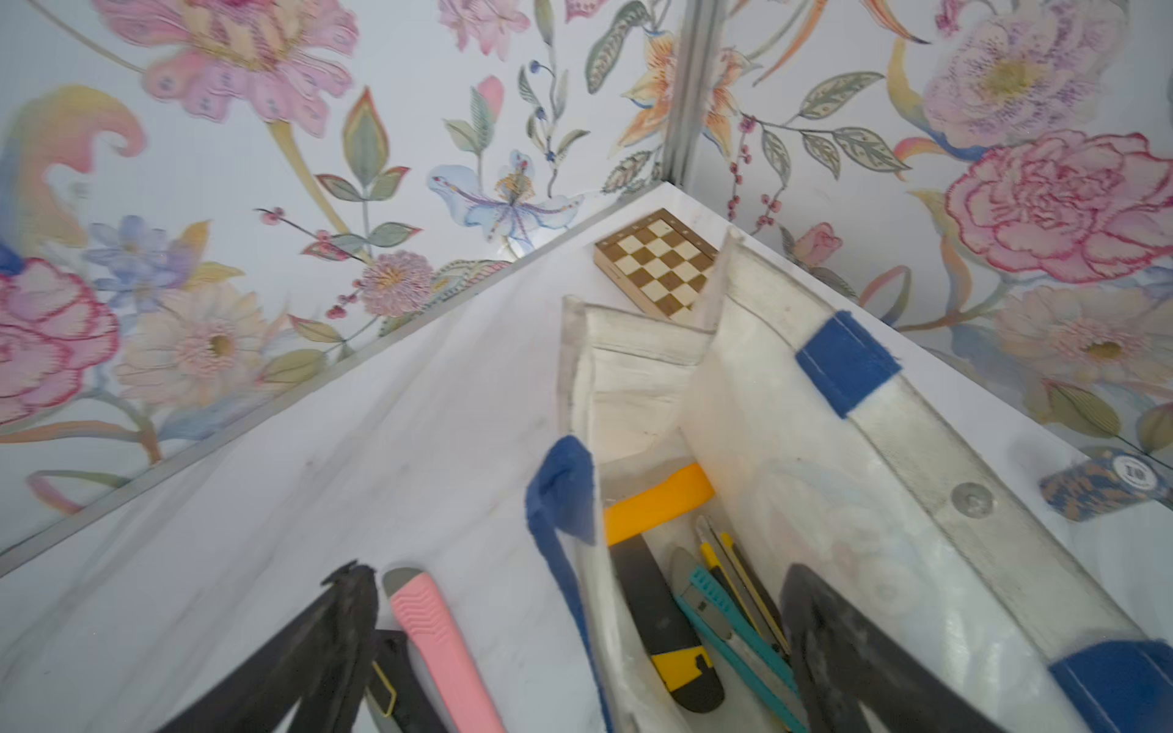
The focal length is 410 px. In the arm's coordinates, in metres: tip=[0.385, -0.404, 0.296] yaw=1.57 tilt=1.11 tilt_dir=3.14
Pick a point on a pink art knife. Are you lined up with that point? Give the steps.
Pink art knife: pixel (438, 639)
Spot straight below the gripper: (580, 657)
Offset right in the image ≈ -0.110 m
Offset up in the image ≈ 0.011 m
Image right, in the arm's axes = (cos(yaw), sin(yaw)) = (cos(1.57), sin(1.57)) = (0.001, 1.000)
Image up, in the arm's axes = (-sin(yaw), cos(yaw)) = (-1.000, 0.001)
Move = offset right · image right + offset up · image up = -0.110 · (0.001, 1.000) + 0.011 · (-1.000, 0.001) = (-0.011, -0.110) m
Target = tip + move = (0.385, -0.404) + (-0.011, -0.110) = (0.374, -0.514) m
Distance to move = √((-0.011)² + (-0.110)²) = 0.111 m
Lined up (within 0.02 m)? 0.111 ≥ 0.02, so no
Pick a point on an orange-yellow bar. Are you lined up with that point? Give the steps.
Orange-yellow bar: pixel (661, 502)
Spot straight below the gripper: (580, 657)
Offset right in the image ≈ 0.070 m
Offset up in the image ≈ 0.102 m
Image right, in the arm's axes = (cos(yaw), sin(yaw)) = (cos(1.57), sin(1.57)) = (0.001, 1.000)
Image up, in the arm's axes = (-sin(yaw), cos(yaw)) = (-1.000, 0.001)
Move = offset right · image right + offset up · image up = 0.070 · (0.001, 1.000) + 0.102 · (-1.000, 0.001) = (-0.102, 0.070) m
Target = tip + move = (0.385, -0.404) + (-0.102, 0.070) = (0.283, -0.334) m
Distance to move = √((-0.102)² + 0.070²) = 0.124 m
Lined up (within 0.02 m)? 0.124 ≥ 0.02, so no
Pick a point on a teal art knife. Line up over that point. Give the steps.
Teal art knife: pixel (716, 603)
Spot straight below the gripper: (580, 657)
Offset right in the image ≈ 0.108 m
Offset up in the image ≈ 0.032 m
Image right, in the arm's axes = (cos(yaw), sin(yaw)) = (cos(1.57), sin(1.57)) = (0.001, 1.000)
Image up, in the arm's axes = (-sin(yaw), cos(yaw)) = (-1.000, 0.001)
Move = offset right · image right + offset up · image up = 0.108 · (0.001, 1.000) + 0.032 · (-1.000, 0.001) = (-0.032, 0.108) m
Target = tip + move = (0.385, -0.404) + (-0.032, 0.108) = (0.353, -0.296) m
Distance to move = √((-0.032)² + 0.108²) = 0.113 m
Lined up before the move (within 0.02 m)? 0.113 ≥ 0.02, so no
